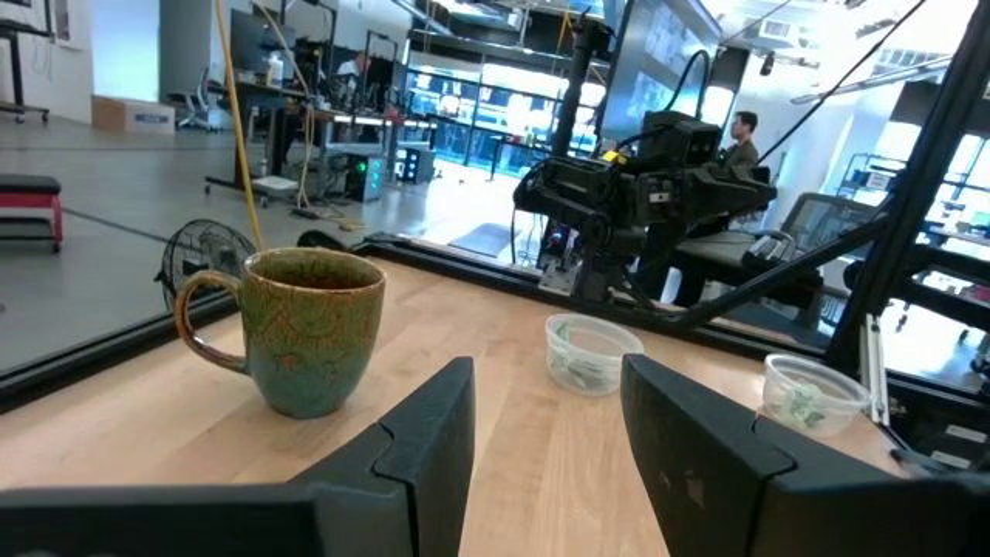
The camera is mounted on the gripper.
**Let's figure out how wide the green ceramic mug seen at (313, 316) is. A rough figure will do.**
139 mm

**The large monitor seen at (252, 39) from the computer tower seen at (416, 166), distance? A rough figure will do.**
1953 mm

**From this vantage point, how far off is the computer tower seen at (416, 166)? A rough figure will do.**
5599 mm

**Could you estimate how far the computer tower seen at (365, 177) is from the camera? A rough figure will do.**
5318 mm

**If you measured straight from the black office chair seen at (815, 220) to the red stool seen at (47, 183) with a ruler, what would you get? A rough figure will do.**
3957 mm

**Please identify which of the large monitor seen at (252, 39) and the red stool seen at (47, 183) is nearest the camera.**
The red stool

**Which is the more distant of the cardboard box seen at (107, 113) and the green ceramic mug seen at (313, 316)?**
The cardboard box

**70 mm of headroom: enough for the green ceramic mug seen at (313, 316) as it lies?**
No

